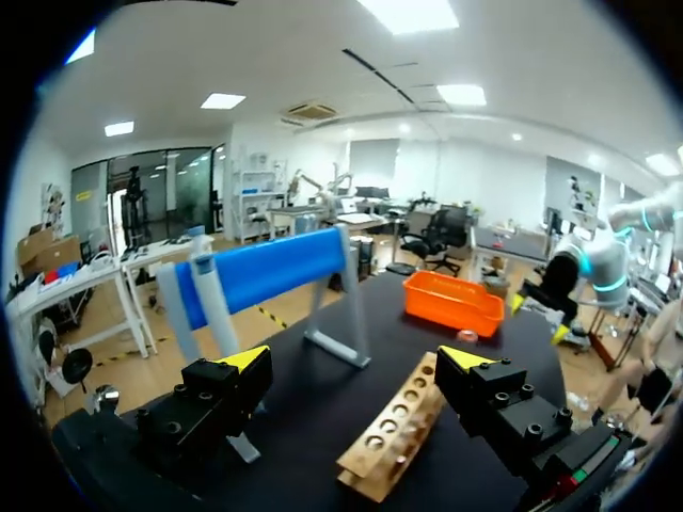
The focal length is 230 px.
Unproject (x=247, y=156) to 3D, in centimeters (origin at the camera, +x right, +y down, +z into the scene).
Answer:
(-222.3, -233.1, 396.7)

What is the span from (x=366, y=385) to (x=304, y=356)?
0.481ft

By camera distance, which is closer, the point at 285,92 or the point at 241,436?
the point at 241,436

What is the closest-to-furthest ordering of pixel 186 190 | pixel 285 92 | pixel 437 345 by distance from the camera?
1. pixel 437 345
2. pixel 285 92
3. pixel 186 190

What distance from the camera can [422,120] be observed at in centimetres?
339.1

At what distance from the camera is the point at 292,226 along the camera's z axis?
314.2 centimetres

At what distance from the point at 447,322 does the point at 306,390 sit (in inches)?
15.98

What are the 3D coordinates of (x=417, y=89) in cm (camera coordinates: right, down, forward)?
(88.7, -245.7, 231.1)

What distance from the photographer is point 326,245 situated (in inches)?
13.64

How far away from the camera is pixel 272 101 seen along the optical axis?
2846mm

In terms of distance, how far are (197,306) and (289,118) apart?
4871 mm

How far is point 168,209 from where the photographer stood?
385.5cm

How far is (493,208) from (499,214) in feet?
0.67

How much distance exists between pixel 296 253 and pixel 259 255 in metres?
0.06

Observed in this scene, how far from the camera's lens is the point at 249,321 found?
1.79m

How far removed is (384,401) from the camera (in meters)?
0.35

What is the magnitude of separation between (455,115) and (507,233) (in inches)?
82.29

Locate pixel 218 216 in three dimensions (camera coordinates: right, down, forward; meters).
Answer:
(-3.470, -1.324, 4.992)

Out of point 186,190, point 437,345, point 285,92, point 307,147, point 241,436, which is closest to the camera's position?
point 241,436

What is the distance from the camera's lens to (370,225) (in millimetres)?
2250

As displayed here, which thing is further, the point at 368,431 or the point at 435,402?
the point at 435,402

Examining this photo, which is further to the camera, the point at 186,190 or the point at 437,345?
the point at 186,190

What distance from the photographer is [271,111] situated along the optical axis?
10.771ft
